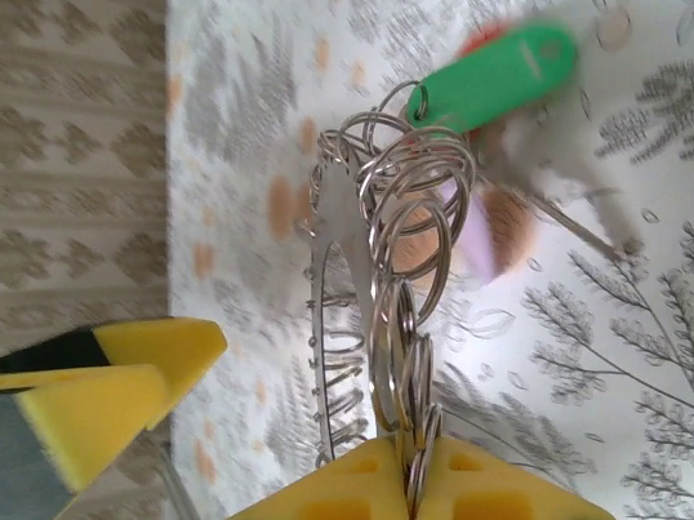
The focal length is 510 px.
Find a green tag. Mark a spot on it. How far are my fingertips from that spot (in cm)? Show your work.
Where the fingertips would meet: pixel (412, 466), depth: about 9.3 cm
Green tag: pixel (510, 74), depth: about 13.8 cm
Ahead = object depth - fingertip depth = 13.8 - 9.3 = 4.5 cm
Right of the fingertips: about 2.7 cm
Down from the fingertips: about -9.1 cm
Distance = sqrt(ahead^2 + right^2 + down^2) = sqrt(4.5^2 + 2.7^2 + (-9.1)^2) = 10.5 cm
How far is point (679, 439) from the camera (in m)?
0.117
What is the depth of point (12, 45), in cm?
57.0
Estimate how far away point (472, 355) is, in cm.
17.4
